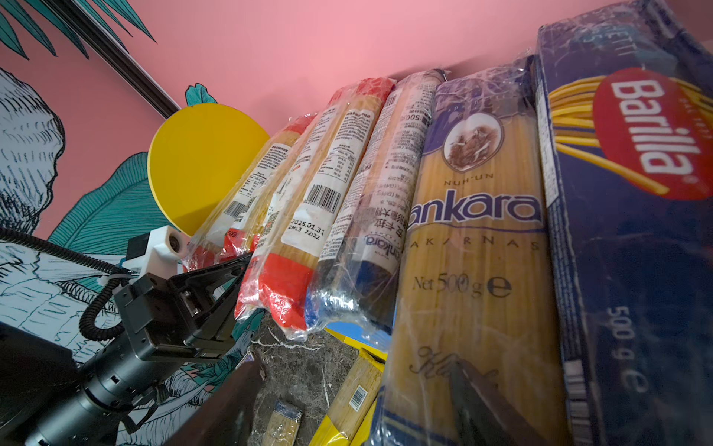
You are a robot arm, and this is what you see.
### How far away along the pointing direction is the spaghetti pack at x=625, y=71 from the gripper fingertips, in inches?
3.3 in ahead.

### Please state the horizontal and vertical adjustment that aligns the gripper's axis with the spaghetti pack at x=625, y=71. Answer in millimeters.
Move 135 mm right and 98 mm up.

